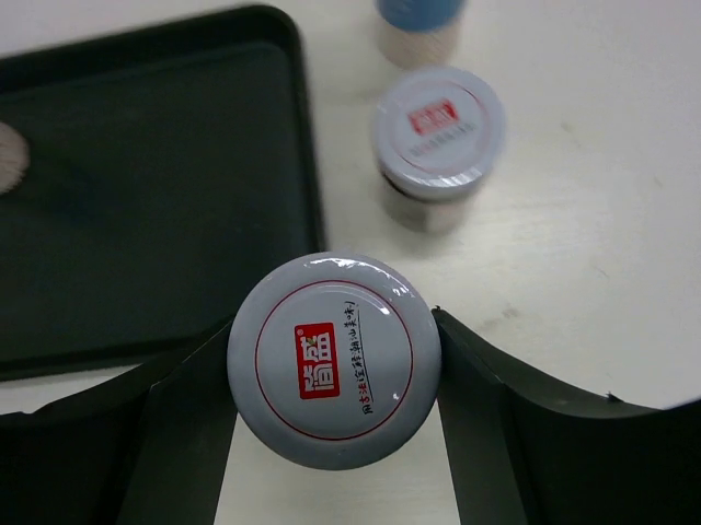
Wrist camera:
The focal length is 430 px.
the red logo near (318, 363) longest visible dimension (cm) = 2
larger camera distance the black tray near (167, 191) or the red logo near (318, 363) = black tray
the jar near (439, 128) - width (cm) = 6
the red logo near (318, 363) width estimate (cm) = 1
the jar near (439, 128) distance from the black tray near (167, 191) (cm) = 21
